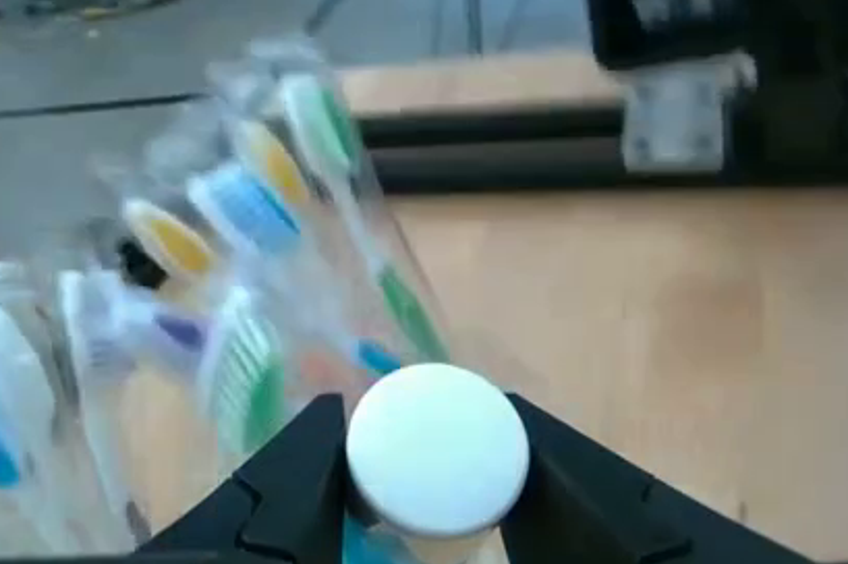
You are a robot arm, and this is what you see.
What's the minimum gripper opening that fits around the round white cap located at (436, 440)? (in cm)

2.3cm

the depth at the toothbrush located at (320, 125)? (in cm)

19.4cm

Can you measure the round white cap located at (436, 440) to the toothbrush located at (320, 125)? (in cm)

12.9cm

